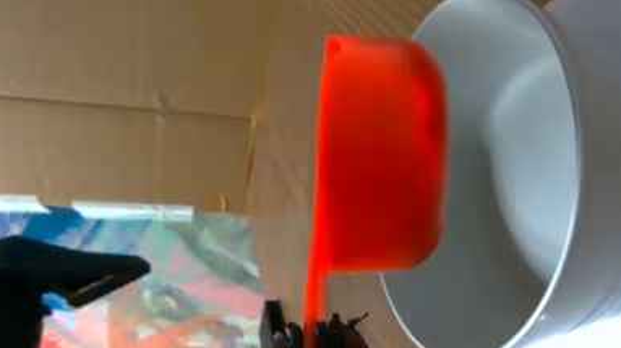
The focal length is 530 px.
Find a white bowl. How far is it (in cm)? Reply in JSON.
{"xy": [543, 258], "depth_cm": 18.6}
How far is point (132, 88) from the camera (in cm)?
91.4
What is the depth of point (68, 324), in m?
1.137
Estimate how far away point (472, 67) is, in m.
0.201
